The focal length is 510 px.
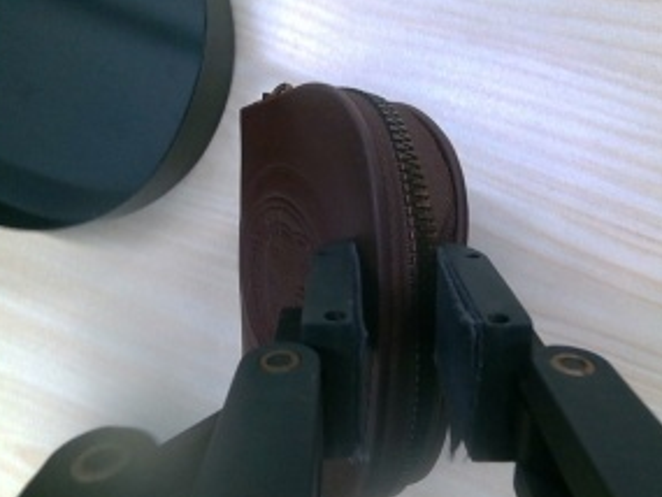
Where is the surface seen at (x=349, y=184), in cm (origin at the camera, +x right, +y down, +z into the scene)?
(0.4, -1.4, 11.0)

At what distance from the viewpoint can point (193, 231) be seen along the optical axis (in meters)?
0.220

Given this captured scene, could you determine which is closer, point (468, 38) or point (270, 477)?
point (270, 477)

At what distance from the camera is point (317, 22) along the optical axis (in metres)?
0.199

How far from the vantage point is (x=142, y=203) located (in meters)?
0.211

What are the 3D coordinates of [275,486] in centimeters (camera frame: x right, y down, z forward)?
(-0.6, 2.4, 5.0)

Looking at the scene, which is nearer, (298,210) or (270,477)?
(270,477)

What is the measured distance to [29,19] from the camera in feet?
0.707

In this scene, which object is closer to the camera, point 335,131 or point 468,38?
point 335,131

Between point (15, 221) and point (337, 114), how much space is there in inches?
6.97

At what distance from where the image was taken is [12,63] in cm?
22.0

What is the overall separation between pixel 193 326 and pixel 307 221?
12.3 centimetres

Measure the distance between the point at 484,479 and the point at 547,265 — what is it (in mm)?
98

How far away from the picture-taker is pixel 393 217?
0.104m

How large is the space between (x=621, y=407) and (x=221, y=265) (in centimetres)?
18.1

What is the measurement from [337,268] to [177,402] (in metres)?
0.171

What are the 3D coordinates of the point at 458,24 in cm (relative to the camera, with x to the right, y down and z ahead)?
(4.9, -8.6, 19.1)

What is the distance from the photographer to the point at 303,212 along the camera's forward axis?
0.414 ft

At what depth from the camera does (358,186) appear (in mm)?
108

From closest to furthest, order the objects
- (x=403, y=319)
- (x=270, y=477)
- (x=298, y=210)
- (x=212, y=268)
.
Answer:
(x=270, y=477) < (x=403, y=319) < (x=298, y=210) < (x=212, y=268)

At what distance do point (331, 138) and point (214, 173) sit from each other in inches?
4.42

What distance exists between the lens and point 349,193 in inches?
4.36

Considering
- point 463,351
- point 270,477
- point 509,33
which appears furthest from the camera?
point 509,33
